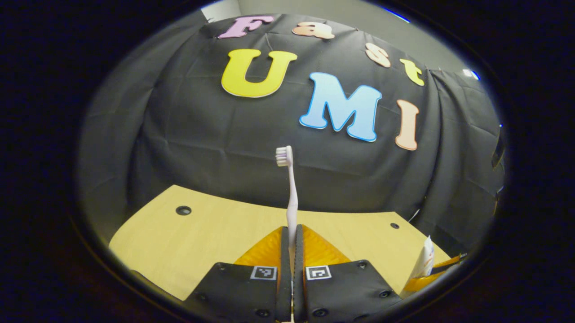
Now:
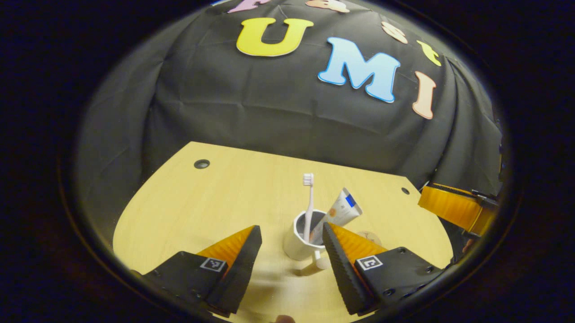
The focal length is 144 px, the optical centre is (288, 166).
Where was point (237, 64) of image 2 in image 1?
[221, 104]
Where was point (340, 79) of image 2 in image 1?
[321, 122]
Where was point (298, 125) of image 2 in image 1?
[280, 174]
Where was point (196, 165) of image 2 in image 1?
[177, 210]
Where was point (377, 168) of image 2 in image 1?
[363, 208]
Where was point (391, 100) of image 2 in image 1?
[373, 139]
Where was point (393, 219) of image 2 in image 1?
[383, 257]
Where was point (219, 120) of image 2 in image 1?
[202, 165]
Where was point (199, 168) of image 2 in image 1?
[181, 213]
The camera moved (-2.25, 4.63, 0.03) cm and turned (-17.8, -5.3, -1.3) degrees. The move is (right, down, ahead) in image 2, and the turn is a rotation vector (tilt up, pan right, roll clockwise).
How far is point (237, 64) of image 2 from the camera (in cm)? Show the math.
In image 1: (221, 104)
Lens distortion: too large to triangulate
Depth by eye ~ 43.6 cm
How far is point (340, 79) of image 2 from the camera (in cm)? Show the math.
In image 1: (321, 122)
Lens distortion: too large to triangulate
Depth by eye ~ 48.2 cm
